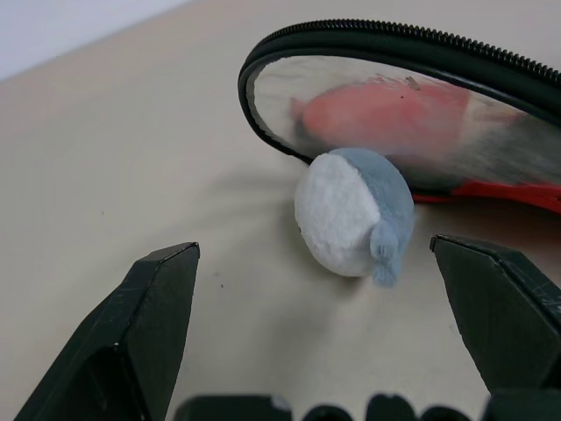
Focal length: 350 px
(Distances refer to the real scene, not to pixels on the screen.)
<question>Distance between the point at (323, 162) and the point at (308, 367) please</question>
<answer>9.2 centimeters</answer>
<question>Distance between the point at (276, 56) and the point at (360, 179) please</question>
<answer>6.0 centimeters</answer>
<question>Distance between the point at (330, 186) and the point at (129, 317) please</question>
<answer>10.5 centimeters</answer>
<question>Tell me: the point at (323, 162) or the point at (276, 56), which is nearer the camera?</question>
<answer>The point at (276, 56)</answer>
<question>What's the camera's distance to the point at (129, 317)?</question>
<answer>6.3 centimeters</answer>
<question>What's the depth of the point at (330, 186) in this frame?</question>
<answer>15.1 centimeters</answer>
